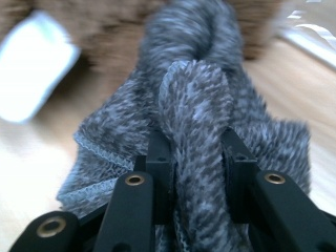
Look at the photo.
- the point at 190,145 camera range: 0.081 metres
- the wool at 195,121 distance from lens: 0.084 metres
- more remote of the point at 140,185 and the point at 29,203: the point at 29,203
